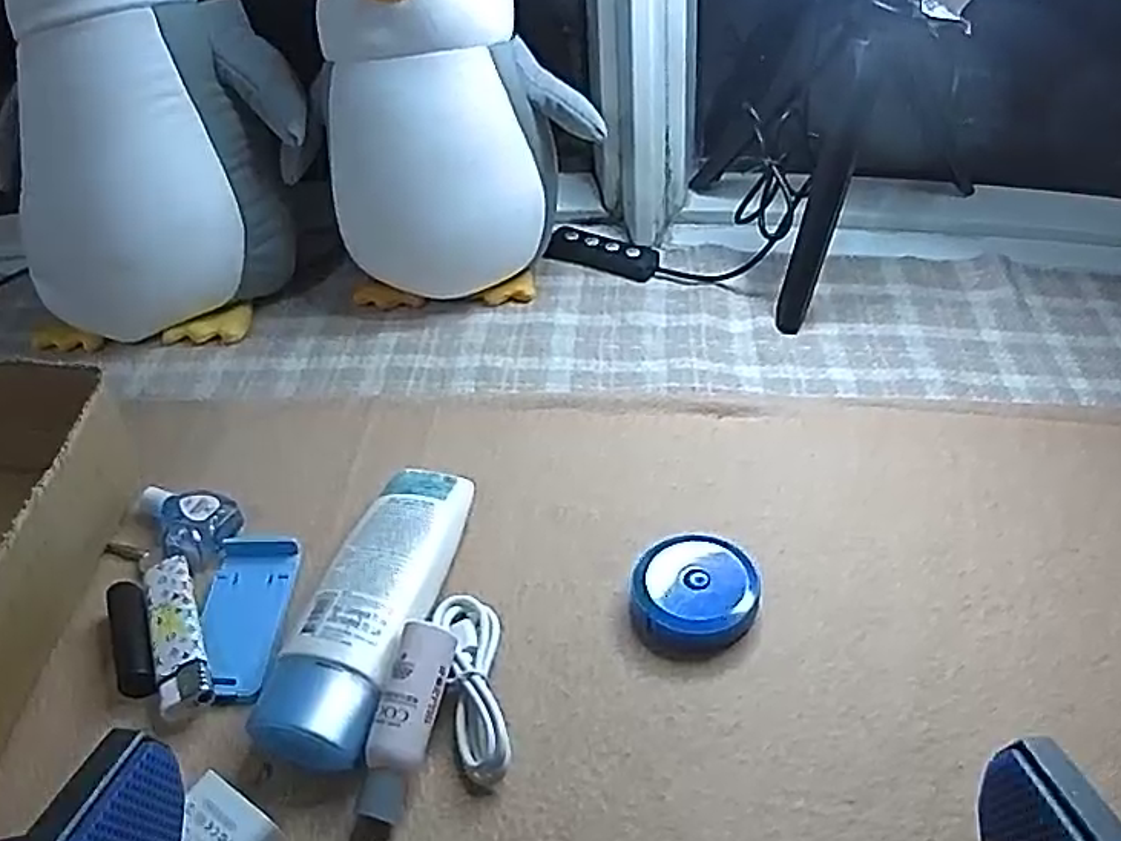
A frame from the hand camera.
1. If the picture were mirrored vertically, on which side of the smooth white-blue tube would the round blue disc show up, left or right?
right
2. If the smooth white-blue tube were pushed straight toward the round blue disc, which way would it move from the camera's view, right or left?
right
